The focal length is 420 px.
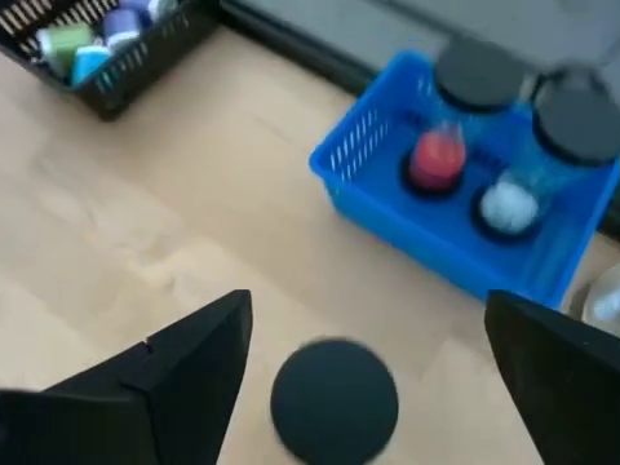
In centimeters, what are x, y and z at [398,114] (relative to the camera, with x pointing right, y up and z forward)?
(6.4, 8.5, 30.1)

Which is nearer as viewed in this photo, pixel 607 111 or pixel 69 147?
pixel 607 111

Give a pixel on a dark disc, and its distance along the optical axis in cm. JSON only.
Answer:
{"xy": [335, 399], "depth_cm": 14.7}

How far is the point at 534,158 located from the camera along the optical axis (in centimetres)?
22.6

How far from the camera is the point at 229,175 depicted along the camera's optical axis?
305 millimetres

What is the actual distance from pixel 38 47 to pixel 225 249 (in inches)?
8.62

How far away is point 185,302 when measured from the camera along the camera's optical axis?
26.6 centimetres

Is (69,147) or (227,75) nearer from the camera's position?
(69,147)

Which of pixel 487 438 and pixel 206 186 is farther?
pixel 206 186

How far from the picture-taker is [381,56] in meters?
0.359

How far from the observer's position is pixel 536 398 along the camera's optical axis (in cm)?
8.3

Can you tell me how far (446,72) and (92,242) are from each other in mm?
242

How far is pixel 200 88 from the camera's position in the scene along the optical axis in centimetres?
33.7

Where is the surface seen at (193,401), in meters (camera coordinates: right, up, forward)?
(-0.020, -0.029, 0.074)

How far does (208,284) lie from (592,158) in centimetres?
22.2

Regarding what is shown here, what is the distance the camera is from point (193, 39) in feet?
1.126

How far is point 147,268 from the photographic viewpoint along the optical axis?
0.277m

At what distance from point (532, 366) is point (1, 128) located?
381 mm
